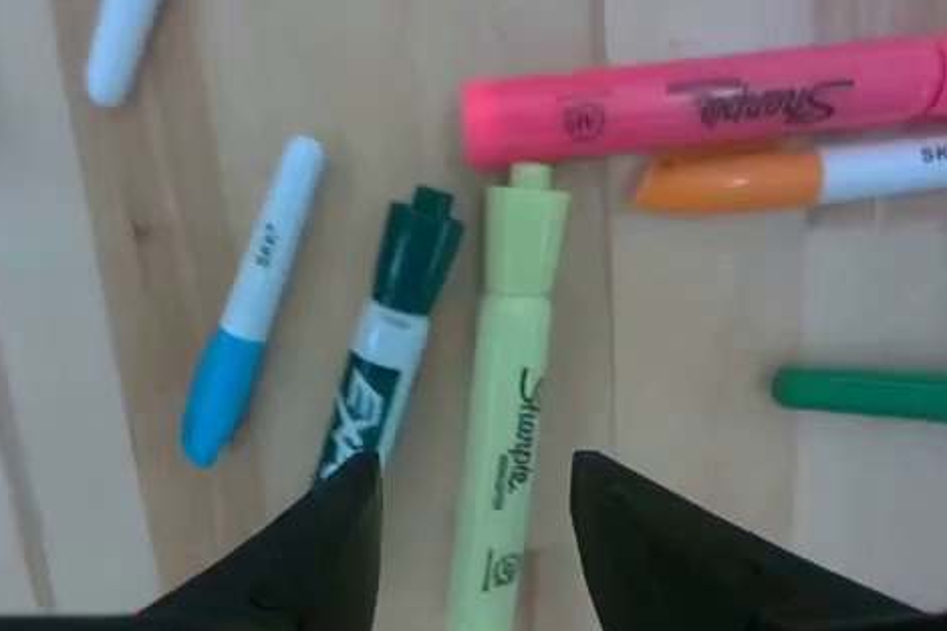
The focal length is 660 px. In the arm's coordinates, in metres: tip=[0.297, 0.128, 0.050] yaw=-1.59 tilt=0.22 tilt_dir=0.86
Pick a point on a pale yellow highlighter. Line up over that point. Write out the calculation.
Pale yellow highlighter: pixel (506, 430)
Where the gripper would land: (491, 399)
Error right in the picture ~ 0.003 m
Error up in the picture ~ -0.007 m
Picture right, in the arm's axes = (cos(yaw), sin(yaw)) = (cos(-1.59), sin(-1.59)) = (-0.019, -1.000)
Picture up, in the arm's axes = (-sin(yaw), cos(yaw)) = (1.000, -0.019)
Move = error right * picture right + error up * picture up = 0.003 * (-0.019, -1.000) + (-0.007) * (1.000, -0.019) = (-0.007, -0.003) m
Goal = tip + move = (0.297, 0.128) + (-0.007, -0.003) = (0.290, 0.125) m
Distance to move = sqrt((-0.007)**2 + (-0.003)**2) = 0.008 m
Lined up to begin with (within 0.02 m)? 0.008 < 0.02, so yes
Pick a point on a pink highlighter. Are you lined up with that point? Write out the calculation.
Pink highlighter: pixel (714, 105)
Where the gripper would land: (491, 399)
Error right in the picture ~ 0.044 m
Error up in the picture ~ 0.064 m
Picture right, in the arm's axes = (cos(yaw), sin(yaw)) = (cos(-1.59), sin(-1.59)) = (-0.019, -1.000)
Picture up, in the arm's axes = (-sin(yaw), cos(yaw)) = (1.000, -0.019)
Move = error right * picture right + error up * picture up = 0.044 * (-0.019, -1.000) + 0.064 * (1.000, -0.019) = (0.063, -0.045) m
Goal = tip + move = (0.297, 0.128) + (0.063, -0.045) = (0.360, 0.083) m
Distance to move = sqrt(0.063**2 + (-0.045)**2) = 0.077 m
Lined up (within 0.02 m)? 0.077 >= 0.02, so no
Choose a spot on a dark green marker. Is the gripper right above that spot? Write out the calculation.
Dark green marker: pixel (385, 357)
Where the gripper would land: (491, 399)
Error right in the picture ~ -0.025 m
Error up in the picture ~ 0.009 m
Picture right, in the arm's axes = (cos(yaw), sin(yaw)) = (cos(-1.59), sin(-1.59)) = (-0.019, -1.000)
Picture up, in the arm's axes = (-sin(yaw), cos(yaw)) = (1.000, -0.019)
Move = error right * picture right + error up * picture up = -0.025 * (-0.019, -1.000) + 0.009 * (1.000, -0.019) = (0.009, 0.025) m
Goal = tip + move = (0.297, 0.128) + (0.009, 0.025) = (0.306, 0.153) m
Distance to move = sqrt(0.009**2 + 0.025**2) = 0.027 m
Lined up (within 0.02 m)? 0.027 >= 0.02, so no
